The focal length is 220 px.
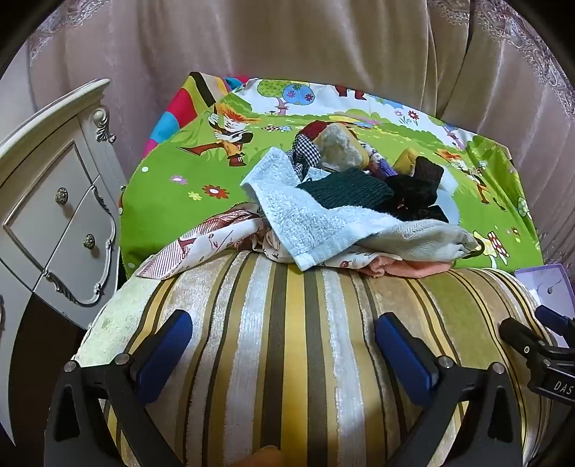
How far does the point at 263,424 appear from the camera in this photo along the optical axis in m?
0.068

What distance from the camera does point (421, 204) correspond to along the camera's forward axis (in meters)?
0.182

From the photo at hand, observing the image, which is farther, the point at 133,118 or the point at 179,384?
the point at 133,118

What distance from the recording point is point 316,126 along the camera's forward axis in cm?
32.9

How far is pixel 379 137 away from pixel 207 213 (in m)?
0.441

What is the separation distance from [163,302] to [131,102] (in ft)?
2.017

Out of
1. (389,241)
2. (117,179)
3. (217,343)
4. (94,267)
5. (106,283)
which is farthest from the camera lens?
(117,179)

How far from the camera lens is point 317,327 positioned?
0.107m

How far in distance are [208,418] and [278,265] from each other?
102 mm

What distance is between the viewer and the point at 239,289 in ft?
0.420

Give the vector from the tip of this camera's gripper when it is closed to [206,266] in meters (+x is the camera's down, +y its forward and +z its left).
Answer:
(-0.022, 0.015, 0.052)

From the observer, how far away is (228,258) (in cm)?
15.3

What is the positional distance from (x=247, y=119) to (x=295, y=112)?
0.146 m

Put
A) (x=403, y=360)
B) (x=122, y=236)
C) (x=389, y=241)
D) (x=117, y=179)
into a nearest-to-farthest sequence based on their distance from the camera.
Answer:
(x=403, y=360) → (x=389, y=241) → (x=122, y=236) → (x=117, y=179)

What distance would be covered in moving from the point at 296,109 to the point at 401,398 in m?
0.665

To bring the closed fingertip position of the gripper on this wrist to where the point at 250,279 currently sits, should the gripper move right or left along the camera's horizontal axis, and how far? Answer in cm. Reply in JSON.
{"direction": "left", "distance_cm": 2.0}

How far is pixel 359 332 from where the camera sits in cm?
10.5

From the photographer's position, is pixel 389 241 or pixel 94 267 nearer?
pixel 389 241

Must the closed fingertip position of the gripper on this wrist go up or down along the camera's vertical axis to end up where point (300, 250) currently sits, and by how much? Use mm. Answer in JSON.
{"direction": "up", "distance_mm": 33}

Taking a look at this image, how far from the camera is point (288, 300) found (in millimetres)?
121

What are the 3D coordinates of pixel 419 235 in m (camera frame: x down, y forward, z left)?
(-0.009, 0.129, -0.092)

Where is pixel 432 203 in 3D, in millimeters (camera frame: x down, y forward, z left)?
(-45, 183, -150)

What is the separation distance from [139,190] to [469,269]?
38.6 cm

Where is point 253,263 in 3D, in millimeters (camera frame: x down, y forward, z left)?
(11, 148, 20)

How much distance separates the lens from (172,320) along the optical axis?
9.1cm

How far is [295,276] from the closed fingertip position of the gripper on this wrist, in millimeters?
20

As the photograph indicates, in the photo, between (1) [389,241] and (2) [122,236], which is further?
(2) [122,236]
